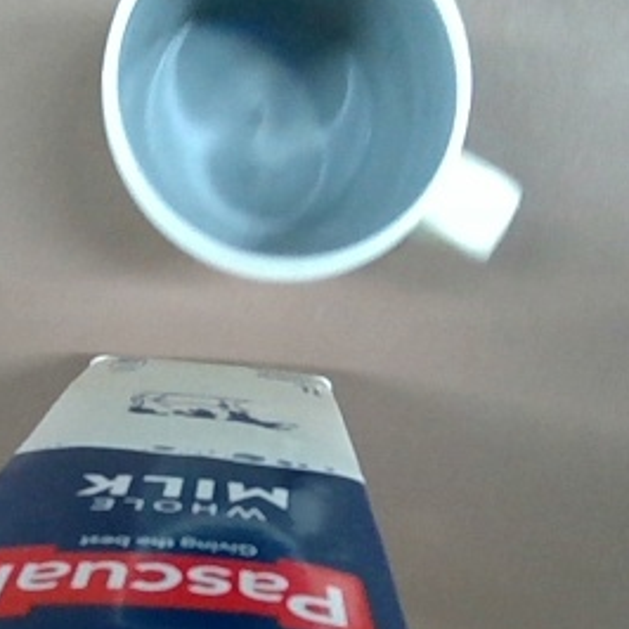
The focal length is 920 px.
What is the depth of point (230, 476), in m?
0.163
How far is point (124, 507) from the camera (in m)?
0.147
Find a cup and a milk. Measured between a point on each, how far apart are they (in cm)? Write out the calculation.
Cup: at (289, 81), depth ≈ 28.5 cm
Milk: at (152, 575), depth ≈ 12.7 cm
Difference in the image plane ≈ 13.4 cm
Depth difference = 28.5 - 12.7 = 15.8 cm
Straight-line distance = √(difference in the image plane² + depth difference²) = √(13.4² + 15.8²) = 20.7 cm
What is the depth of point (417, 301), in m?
0.307
